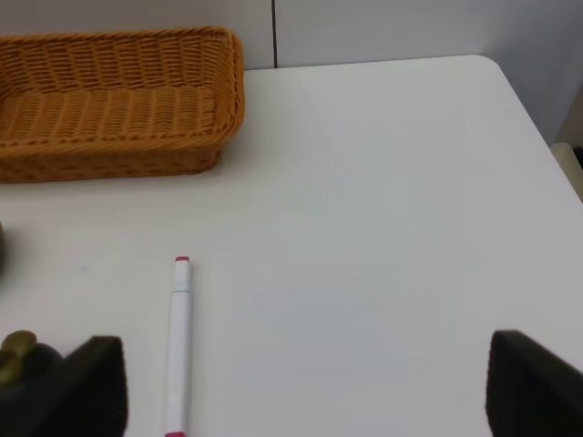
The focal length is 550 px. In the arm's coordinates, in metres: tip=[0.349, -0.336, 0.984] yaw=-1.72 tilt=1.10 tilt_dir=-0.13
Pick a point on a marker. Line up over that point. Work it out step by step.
Marker: at (178, 346)
Spot straight below the gripper: below the picture
Gap right in the picture ≈ -0.095 m
Gap up in the picture ≈ 0.141 m
Picture right, in the arm's axes = (cos(yaw), sin(yaw)) = (cos(-1.72), sin(-1.72)) = (-0.149, -0.989)
Picture up, in the arm's axes = (-sin(yaw), cos(yaw)) = (0.989, -0.149)
Move = gap right × picture right + gap up × picture up = -0.095 × (-0.149, -0.989) + 0.141 × (0.989, -0.149) = (0.154, 0.073) m
New position = tip + move = (0.349, -0.336) + (0.154, 0.073) = (0.503, -0.263) m
Length of the move = √(0.154² + 0.073²) = 0.170 m
Lined up already (within 0.02 m)? 0.170 ≥ 0.02, so no
